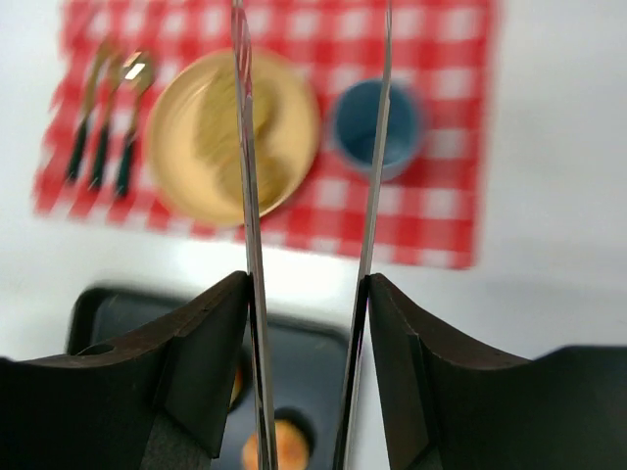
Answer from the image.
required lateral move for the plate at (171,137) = left
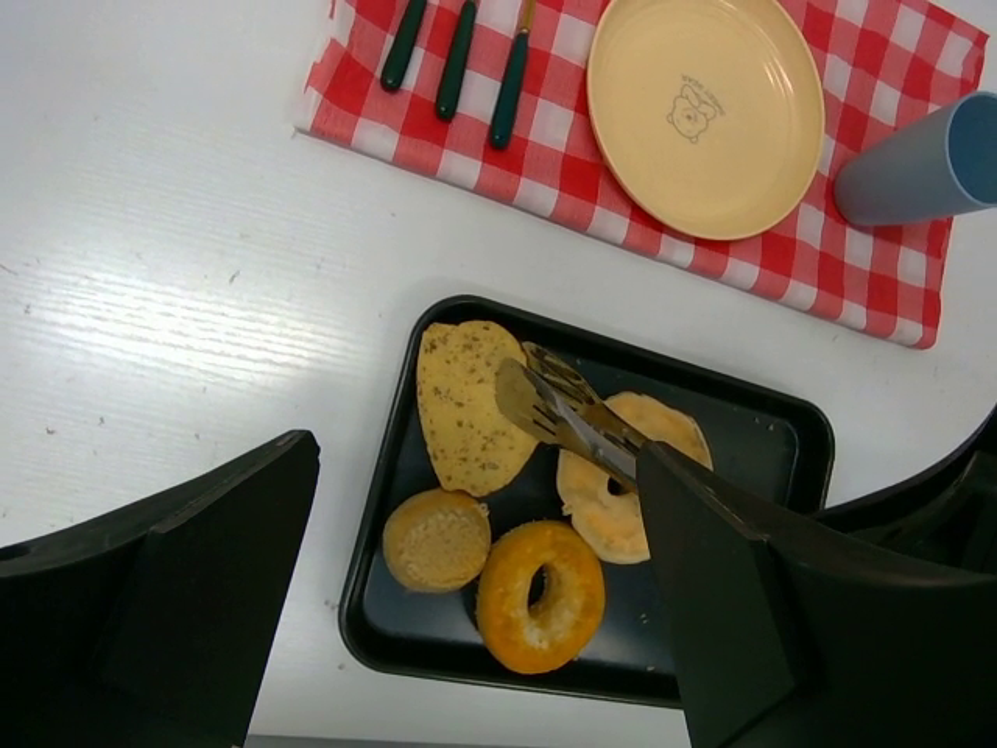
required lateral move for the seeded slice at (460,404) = left
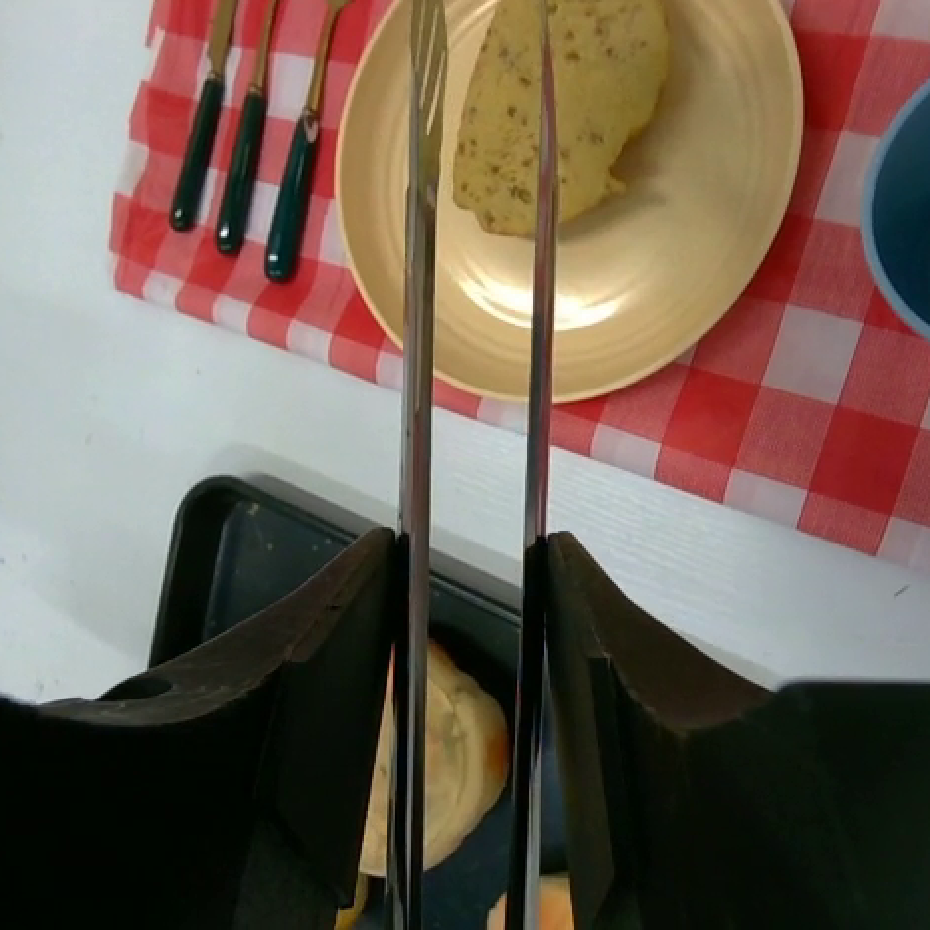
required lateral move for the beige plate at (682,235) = right
